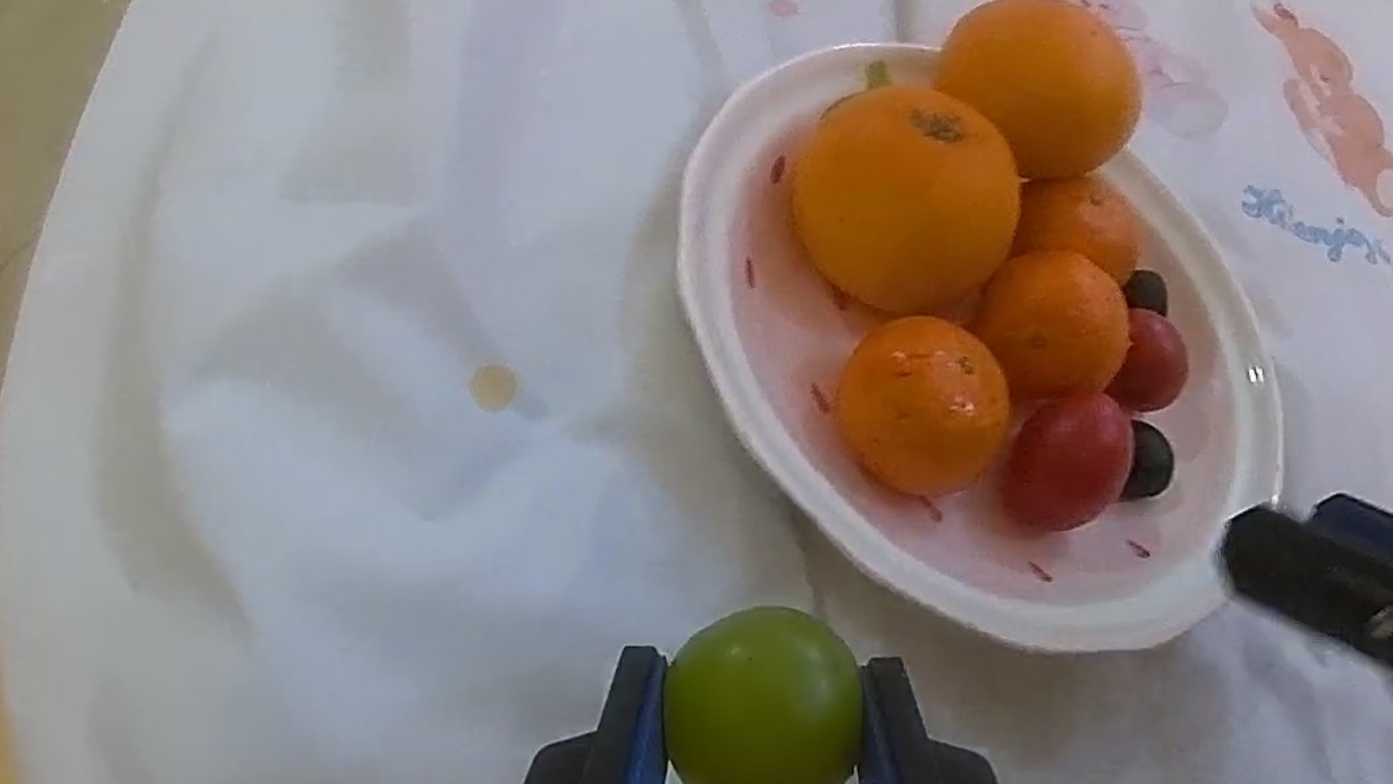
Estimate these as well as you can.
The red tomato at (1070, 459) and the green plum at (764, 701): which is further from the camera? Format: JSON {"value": "red tomato"}
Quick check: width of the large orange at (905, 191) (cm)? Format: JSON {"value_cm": 5.8}
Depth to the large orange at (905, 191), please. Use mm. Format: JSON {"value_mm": 190}
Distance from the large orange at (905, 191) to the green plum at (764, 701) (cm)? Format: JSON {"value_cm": 13.4}
